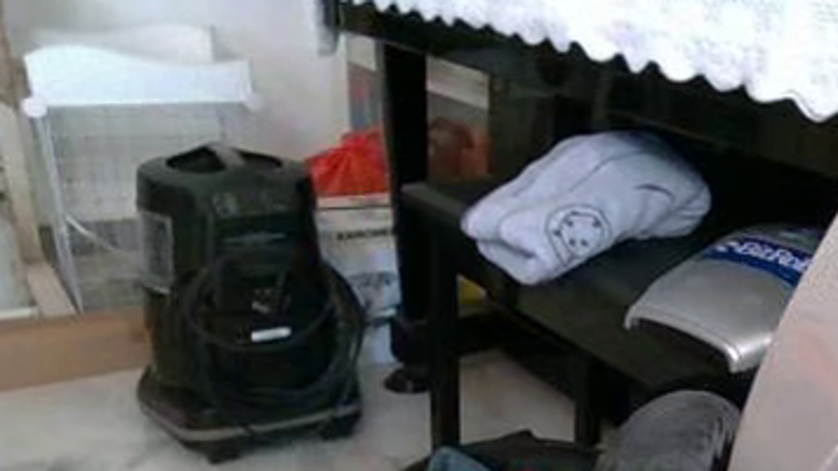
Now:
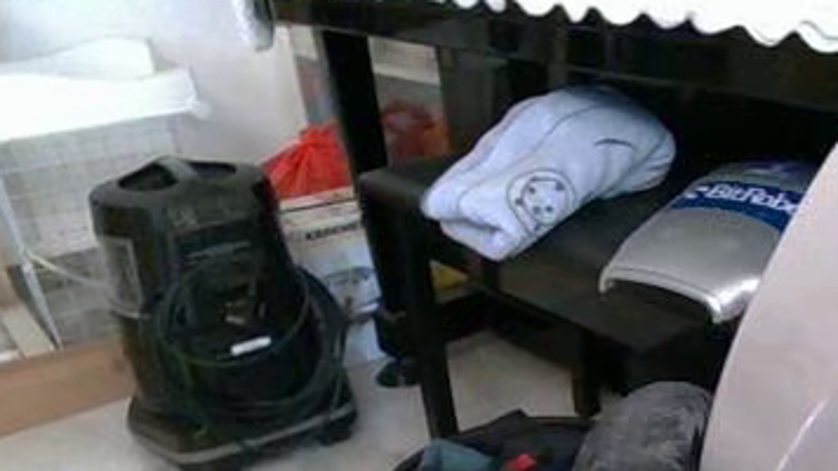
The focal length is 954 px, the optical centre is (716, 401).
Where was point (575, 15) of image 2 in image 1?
[635, 66]
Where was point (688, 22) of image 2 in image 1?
[742, 88]
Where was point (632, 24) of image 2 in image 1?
[687, 82]
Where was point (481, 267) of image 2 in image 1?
[504, 288]
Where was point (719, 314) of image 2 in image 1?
[736, 362]
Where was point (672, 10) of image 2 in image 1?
[728, 75]
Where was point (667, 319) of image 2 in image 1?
[682, 361]
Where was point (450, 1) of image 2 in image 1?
[517, 36]
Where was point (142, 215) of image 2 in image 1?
[186, 196]
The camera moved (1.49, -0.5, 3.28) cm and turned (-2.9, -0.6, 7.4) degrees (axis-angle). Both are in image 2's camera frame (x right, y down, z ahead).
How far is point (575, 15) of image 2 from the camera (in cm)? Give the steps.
In image 1: (635, 66)
Lens distortion: small
Corrected for the turn = (635, 66) rotated by (2.9, 0.6, -7.4) degrees = (597, 24)
Disparity in x = 597 - 575 = 22 px
Pixels from centre = 597 - 716 = -119 px
Depth = (focal length · move right - pixels from centre · move ahead) / disparity = (954 · 1.49 - (-119) · 3.28) / 22 = (1421.46 - (-390.32)) / 22 = 1811.78 / 22 = 82.4 cm
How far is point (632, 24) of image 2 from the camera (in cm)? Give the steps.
In image 1: (687, 82)
Lens distortion: small
Corrected for the turn = (687, 82) rotated by (2.9, 0.6, -7.4) degrees = (652, 34)
Disparity in x = 652 - 632 = 20 px
Pixels from centre = 652 - 716 = -64 px
Depth = (focal length · move right - pixels from centre · move ahead) / disparity = (954 · 1.49 - (-64) · 3.28) / 20 = (1421.46 - (-209.92)) / 20 = 1631.38 / 20 = 81.6 cm
